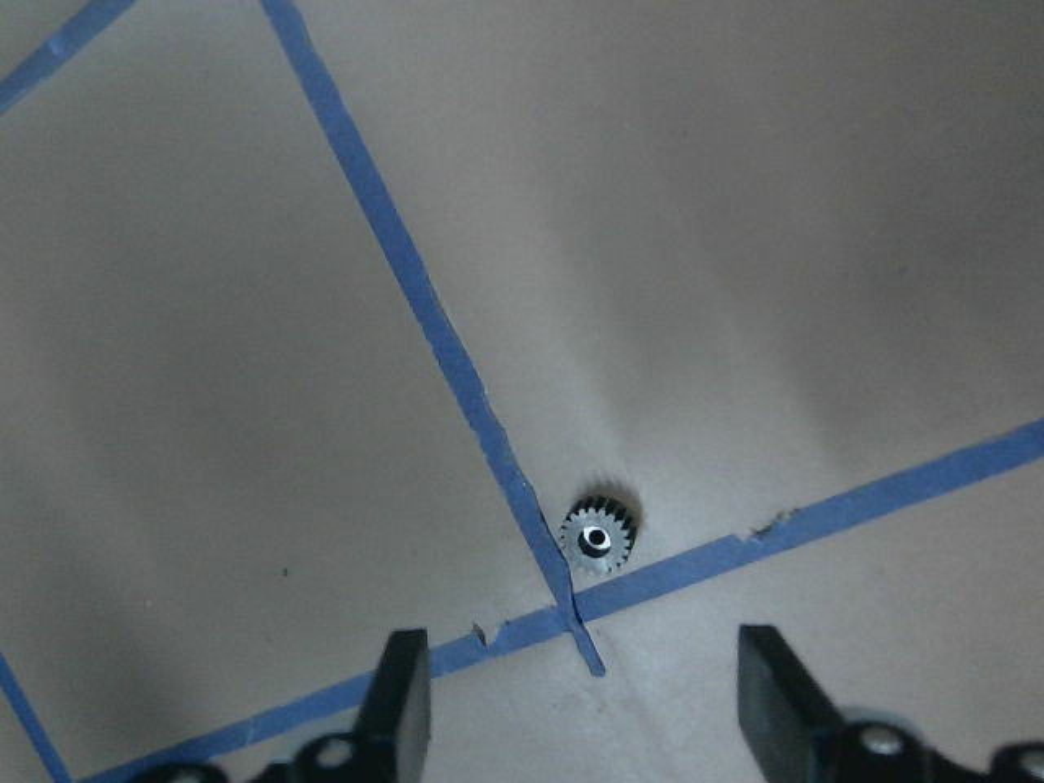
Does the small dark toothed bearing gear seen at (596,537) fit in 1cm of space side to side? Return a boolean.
False
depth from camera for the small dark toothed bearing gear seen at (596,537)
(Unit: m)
0.23m, roughly.
